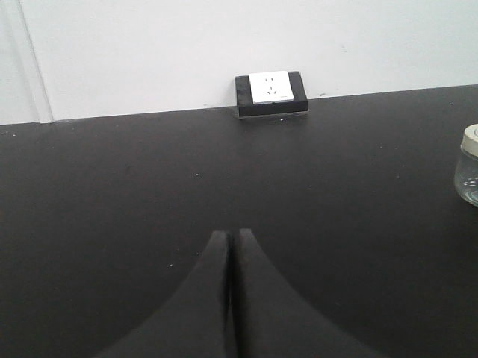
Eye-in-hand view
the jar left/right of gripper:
Right
